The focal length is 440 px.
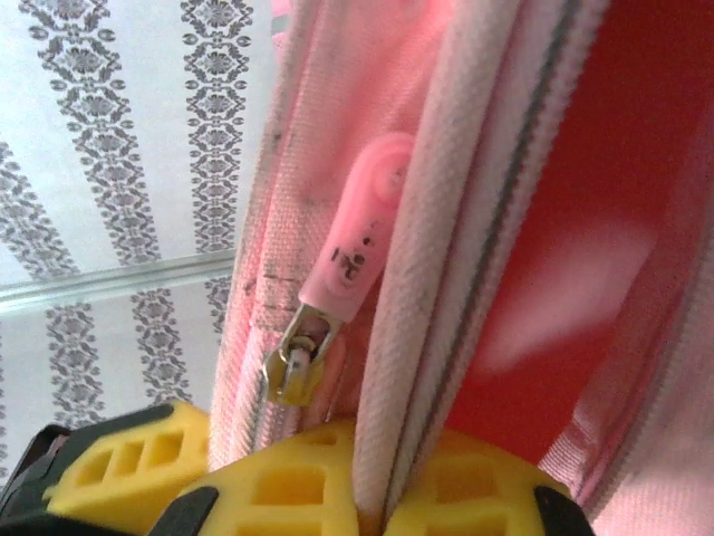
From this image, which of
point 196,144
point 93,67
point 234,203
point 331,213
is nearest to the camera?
point 331,213

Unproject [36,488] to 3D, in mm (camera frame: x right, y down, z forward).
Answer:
(-95, 64, 128)

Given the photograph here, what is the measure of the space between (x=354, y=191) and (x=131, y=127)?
0.554 m

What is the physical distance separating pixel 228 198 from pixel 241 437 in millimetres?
675

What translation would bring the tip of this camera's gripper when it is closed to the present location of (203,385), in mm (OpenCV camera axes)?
(-274, 165, 684)

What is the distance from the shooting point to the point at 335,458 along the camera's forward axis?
0.071 metres

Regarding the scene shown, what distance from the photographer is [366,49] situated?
0.071 meters

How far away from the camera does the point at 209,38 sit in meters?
0.455

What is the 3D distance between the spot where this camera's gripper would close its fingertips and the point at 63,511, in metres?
0.089

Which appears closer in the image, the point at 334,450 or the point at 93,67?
the point at 334,450

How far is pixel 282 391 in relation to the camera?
0.242ft

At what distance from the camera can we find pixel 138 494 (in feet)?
0.372

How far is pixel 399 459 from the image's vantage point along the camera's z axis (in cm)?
6.1

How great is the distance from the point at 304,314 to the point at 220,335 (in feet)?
2.622

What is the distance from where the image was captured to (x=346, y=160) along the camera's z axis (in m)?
0.073

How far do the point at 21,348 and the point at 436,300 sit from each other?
884 millimetres

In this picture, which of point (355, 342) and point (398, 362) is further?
point (355, 342)

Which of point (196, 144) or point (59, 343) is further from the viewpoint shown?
point (59, 343)

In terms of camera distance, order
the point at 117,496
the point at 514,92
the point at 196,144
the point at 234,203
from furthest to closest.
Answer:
the point at 234,203 > the point at 196,144 > the point at 117,496 > the point at 514,92

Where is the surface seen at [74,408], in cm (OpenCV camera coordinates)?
(-46.1, 22.0, 70.7)

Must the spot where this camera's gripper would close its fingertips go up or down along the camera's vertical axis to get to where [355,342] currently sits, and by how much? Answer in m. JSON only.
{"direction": "up", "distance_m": 0.023}

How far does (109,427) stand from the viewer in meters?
0.135

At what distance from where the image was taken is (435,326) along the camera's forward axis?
0.058 m

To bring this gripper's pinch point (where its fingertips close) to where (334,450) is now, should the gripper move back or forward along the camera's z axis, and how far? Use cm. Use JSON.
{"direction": "back", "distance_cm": 2.0}

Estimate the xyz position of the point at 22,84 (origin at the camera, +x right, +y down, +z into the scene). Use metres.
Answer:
(-0.333, -0.188, 0.433)

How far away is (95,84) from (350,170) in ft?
1.671

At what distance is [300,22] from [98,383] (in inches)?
32.36
